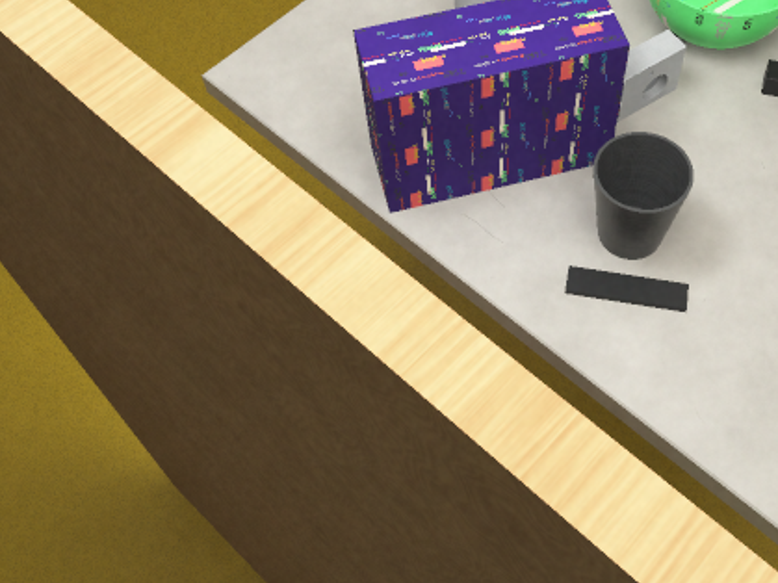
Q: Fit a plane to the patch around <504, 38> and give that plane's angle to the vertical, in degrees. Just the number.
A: 90
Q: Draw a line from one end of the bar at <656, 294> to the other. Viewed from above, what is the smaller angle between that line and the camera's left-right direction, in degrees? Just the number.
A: 13
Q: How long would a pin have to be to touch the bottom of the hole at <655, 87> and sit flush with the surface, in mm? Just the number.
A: 10
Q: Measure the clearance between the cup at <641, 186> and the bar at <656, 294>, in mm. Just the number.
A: 18
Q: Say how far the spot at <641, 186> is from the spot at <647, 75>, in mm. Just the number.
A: 117
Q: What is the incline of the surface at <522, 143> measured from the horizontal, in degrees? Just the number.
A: 90
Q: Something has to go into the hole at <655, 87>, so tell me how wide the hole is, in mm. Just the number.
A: 31
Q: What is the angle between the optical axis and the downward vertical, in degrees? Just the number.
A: 30
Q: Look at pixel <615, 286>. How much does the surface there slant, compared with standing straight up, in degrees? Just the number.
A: 89
